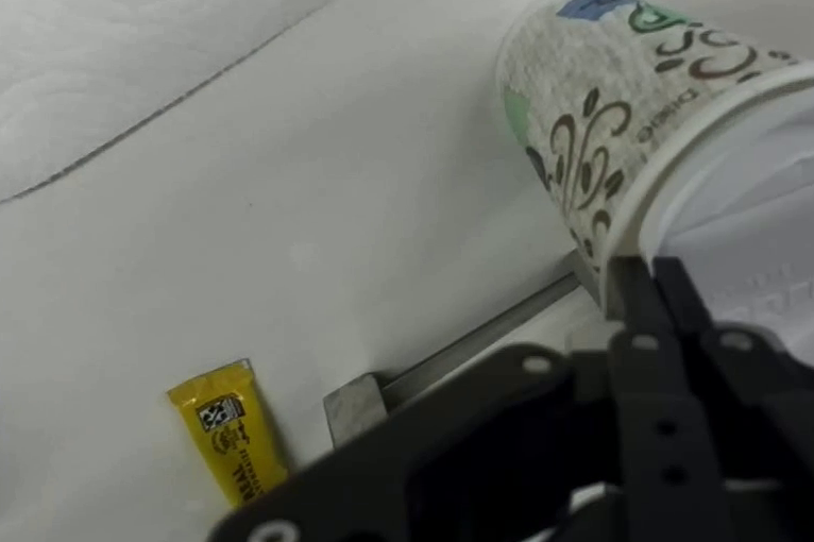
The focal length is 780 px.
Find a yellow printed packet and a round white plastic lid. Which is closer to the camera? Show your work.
Yellow printed packet: at (227, 435), depth ≈ 30.2 cm
Round white plastic lid: at (781, 232), depth ≈ 18.2 cm
Depths: 18.2 < 30.2
Closer: round white plastic lid
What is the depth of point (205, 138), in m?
0.244
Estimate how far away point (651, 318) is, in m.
0.137
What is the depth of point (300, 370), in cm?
30.6
